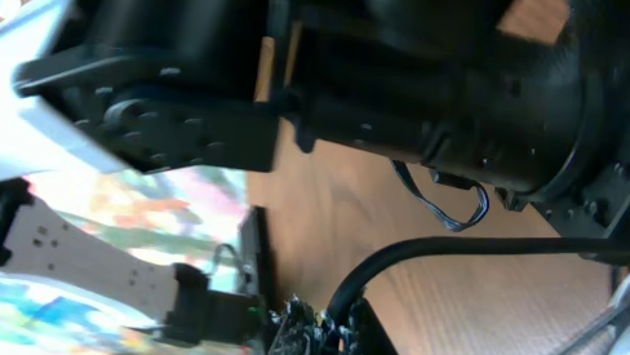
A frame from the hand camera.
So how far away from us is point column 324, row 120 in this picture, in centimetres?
13.7 cm

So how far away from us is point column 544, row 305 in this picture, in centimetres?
25.3 cm

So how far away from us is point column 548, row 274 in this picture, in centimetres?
25.7 cm

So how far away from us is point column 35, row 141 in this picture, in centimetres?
13.5 cm

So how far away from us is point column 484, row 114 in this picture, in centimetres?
13.8 cm

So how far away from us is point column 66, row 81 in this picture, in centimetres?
11.6 cm

